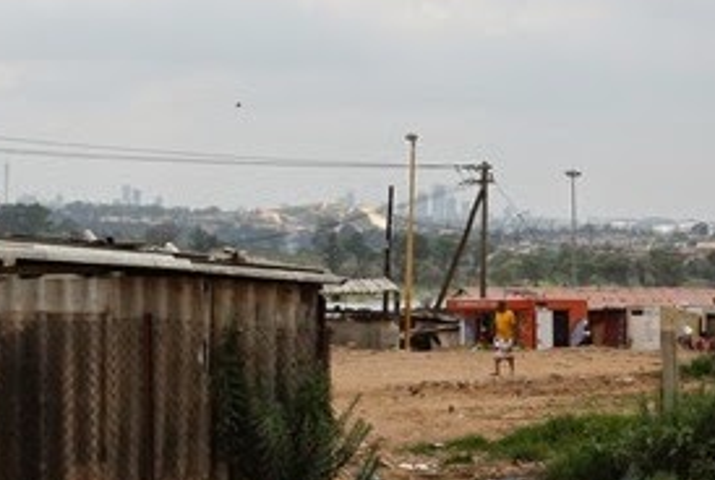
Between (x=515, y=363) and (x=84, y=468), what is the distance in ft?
113

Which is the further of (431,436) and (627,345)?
(627,345)

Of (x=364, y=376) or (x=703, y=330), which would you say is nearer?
(x=364, y=376)

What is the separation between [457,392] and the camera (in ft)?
130

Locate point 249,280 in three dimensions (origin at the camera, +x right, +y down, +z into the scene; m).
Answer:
(-0.79, 0.30, 16.77)

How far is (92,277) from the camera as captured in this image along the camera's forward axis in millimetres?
15105

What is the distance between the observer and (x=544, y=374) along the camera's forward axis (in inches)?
1788

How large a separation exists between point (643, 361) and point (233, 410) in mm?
35060

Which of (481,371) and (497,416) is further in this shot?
(481,371)

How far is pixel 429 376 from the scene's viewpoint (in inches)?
1770

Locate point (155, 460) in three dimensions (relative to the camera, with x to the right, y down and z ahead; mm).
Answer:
(-1379, 1506, 15636)

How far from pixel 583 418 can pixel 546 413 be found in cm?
527

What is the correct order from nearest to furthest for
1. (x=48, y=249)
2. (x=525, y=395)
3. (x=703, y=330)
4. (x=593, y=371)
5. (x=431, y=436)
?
(x=48, y=249) → (x=431, y=436) → (x=525, y=395) → (x=593, y=371) → (x=703, y=330)

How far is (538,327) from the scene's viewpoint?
7135 cm

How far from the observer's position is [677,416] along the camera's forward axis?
2277 centimetres

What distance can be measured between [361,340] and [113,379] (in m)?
48.3

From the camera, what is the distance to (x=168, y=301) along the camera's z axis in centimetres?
1576

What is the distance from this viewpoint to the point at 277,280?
17.3 m

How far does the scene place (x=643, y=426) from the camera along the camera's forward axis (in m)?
23.0

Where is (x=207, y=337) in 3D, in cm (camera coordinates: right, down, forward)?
(-107, 70, 1631)

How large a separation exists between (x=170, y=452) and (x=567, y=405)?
66.6ft

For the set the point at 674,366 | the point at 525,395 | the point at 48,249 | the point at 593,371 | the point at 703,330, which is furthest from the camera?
the point at 703,330

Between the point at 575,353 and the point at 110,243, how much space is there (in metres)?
39.8
